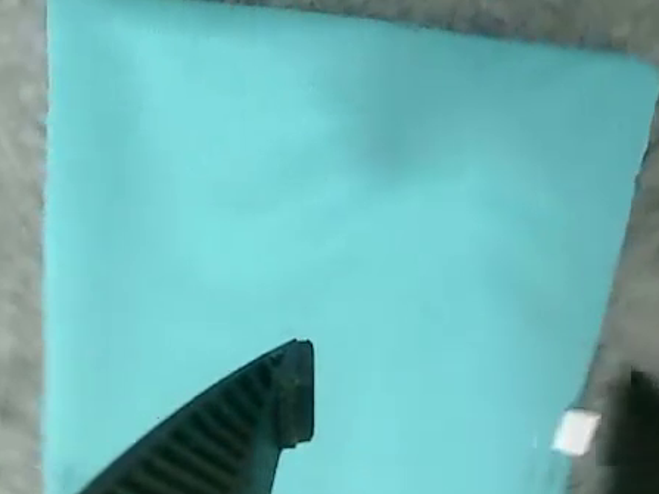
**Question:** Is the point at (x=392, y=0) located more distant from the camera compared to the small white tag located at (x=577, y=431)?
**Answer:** no

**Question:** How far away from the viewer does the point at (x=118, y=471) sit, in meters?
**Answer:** 0.093 meters, roughly.

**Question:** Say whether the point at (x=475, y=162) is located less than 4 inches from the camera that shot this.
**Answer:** no

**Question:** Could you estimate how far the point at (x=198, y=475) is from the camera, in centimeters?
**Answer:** 9.5 centimeters.

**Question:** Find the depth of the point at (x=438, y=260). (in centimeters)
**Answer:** About 17.4 centimeters.

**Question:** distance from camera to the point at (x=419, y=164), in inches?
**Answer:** Its depth is about 6.5 inches.

